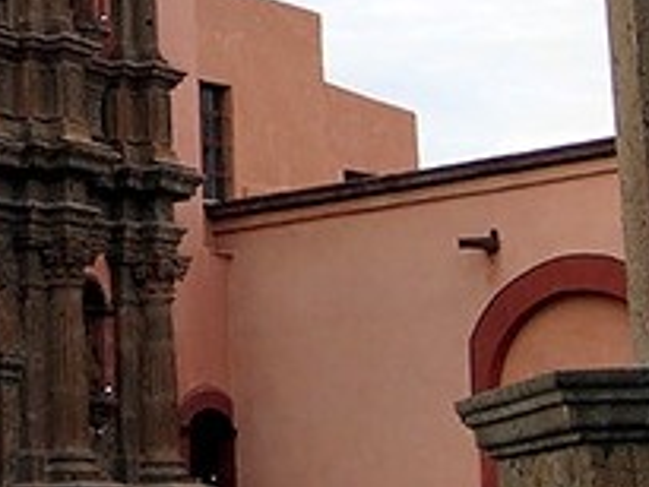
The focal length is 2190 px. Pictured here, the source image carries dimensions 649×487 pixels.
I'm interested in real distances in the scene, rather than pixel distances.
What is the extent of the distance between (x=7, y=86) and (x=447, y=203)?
15.4 feet

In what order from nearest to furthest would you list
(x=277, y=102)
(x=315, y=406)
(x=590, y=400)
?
(x=590, y=400) < (x=315, y=406) < (x=277, y=102)

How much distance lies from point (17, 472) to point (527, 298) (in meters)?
5.15

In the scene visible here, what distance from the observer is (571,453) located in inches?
266

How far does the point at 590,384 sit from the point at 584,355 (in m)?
13.4

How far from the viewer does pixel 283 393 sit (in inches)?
858

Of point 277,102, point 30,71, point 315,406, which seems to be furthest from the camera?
point 277,102

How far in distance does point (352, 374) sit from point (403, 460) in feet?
3.23

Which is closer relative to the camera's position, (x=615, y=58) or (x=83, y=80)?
(x=615, y=58)

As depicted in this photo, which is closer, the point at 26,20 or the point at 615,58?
the point at 615,58

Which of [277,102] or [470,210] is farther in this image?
[277,102]

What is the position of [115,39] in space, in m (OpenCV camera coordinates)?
(-1.88, -1.85, 19.77)

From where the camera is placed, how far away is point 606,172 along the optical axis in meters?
19.8

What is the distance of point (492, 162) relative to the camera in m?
20.3

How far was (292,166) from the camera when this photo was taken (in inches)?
1065

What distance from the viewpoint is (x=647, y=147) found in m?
7.15

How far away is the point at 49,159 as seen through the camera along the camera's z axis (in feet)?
59.8

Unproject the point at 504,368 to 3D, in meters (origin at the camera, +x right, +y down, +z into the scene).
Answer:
(1.64, 1.14, 20.49)

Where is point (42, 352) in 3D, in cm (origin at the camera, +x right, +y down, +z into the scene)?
(-234, 92, 1818)

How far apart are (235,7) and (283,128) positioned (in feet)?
5.52

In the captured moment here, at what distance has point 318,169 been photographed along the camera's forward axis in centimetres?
2772

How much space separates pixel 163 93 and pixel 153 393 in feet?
9.21

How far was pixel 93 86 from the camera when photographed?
63.7ft
